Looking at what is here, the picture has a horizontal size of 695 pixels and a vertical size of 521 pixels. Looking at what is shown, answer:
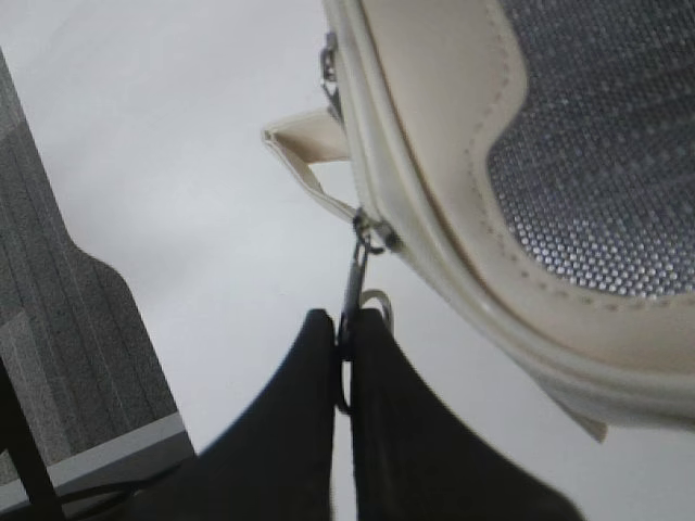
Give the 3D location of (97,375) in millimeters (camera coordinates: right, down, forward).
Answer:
(-538, 286, 1143)

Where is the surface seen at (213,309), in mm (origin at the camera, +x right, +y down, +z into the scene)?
(-69, 35, 269)

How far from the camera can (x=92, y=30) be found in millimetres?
378

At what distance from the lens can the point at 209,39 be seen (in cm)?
33.0

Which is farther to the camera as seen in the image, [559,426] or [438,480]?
[559,426]

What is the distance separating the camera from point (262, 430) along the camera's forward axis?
0.074m

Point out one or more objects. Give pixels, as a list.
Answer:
- zipper [363,190]

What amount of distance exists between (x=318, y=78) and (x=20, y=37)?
27.4cm

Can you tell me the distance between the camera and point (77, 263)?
1257mm

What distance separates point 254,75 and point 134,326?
97.2 centimetres

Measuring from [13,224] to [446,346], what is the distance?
57.95 inches

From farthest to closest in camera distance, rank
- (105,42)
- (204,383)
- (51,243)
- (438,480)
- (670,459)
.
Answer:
(51,243), (105,42), (204,383), (670,459), (438,480)

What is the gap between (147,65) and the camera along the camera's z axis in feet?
1.131

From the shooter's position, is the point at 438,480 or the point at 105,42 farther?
the point at 105,42

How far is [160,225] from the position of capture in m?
0.299

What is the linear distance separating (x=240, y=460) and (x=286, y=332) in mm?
184

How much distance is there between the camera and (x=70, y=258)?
50.00 inches

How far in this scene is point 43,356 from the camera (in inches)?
47.73
